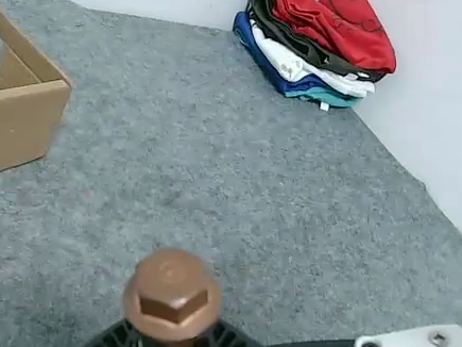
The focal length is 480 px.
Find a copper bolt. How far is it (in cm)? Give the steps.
Pixel: (173, 295)
Edge pixels: (151, 338), (221, 306)
Size in pixels = sqrt((221 - 151)**2 + (338 - 306)**2) = 77 px
Real size ~ 1.7 cm
Depth = focal length * real size / size in pixels = 480 * 1.7 / 77 = 10.6 cm
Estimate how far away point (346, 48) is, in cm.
63.2
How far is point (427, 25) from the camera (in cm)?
62.1
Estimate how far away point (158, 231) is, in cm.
36.8
